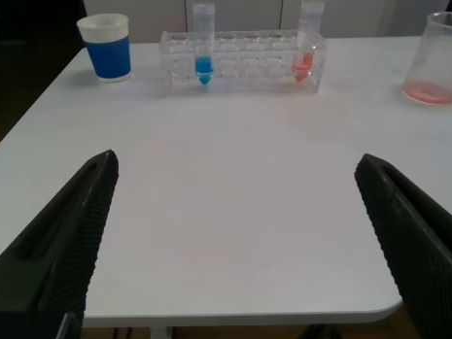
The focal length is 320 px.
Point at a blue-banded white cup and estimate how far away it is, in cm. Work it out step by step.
Pixel: (103, 28)
Endpoints: (87, 49), (129, 46)
Size in pixels = sqrt((129 - 87)^2 + (49 - 46)^2) = 42 px
Actual size: about 6.4 cm
Distance = focal length * actual size / size in pixels = 320 * 6.4 / 42 = 48.8 cm
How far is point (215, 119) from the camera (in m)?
0.428
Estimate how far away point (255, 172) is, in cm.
34.5
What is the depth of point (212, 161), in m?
0.360
